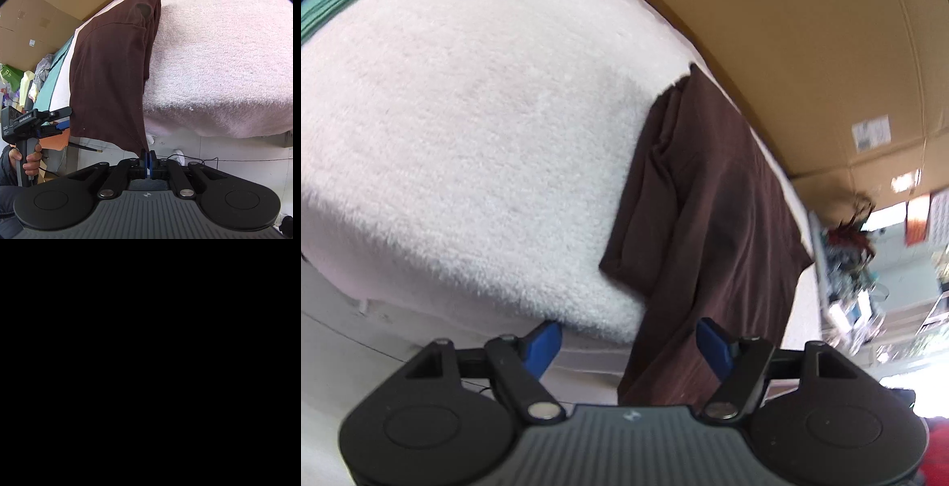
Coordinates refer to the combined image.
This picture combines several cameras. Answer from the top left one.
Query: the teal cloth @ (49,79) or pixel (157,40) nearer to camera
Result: Pixel (157,40) is nearer.
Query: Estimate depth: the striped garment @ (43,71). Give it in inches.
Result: It's roughly 24.7 inches from the lens.
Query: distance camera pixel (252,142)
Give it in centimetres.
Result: I'd estimate 60.5 centimetres.
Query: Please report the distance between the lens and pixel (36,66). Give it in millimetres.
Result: Roughly 776 millimetres.
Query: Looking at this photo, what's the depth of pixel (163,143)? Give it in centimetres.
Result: Somewhere near 91.3 centimetres.
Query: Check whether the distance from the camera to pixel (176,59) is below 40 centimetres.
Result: Yes
